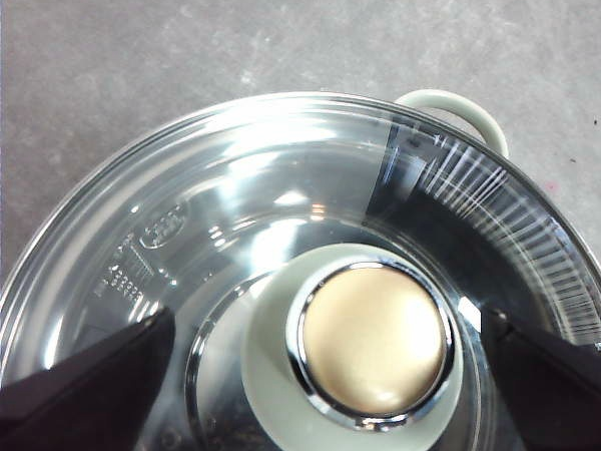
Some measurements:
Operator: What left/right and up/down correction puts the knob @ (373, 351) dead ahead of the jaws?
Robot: 12 mm right, 3 mm down
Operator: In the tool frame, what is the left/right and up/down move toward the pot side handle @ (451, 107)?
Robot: 68 mm right, 46 mm up
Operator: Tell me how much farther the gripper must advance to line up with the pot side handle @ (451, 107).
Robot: 144 mm
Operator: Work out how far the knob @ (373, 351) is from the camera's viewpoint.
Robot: 124 mm
